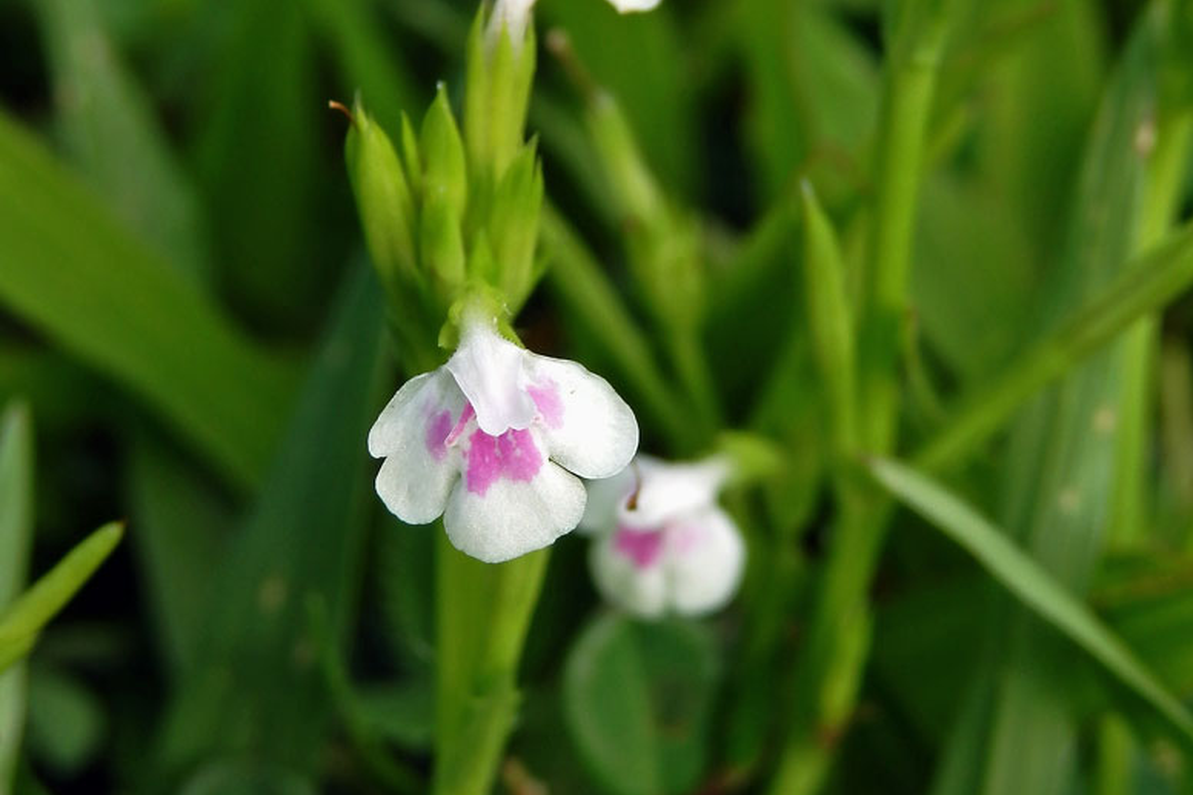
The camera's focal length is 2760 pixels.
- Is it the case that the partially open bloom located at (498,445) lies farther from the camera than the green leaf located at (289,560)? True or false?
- False
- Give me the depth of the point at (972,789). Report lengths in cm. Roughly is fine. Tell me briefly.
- The point at (972,789) sits 14 cm from the camera.
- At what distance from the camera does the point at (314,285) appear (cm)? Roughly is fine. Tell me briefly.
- The depth of the point at (314,285) is 19 cm.
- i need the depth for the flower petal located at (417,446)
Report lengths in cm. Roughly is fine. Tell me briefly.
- The camera is separated from the flower petal located at (417,446) by 11 cm.
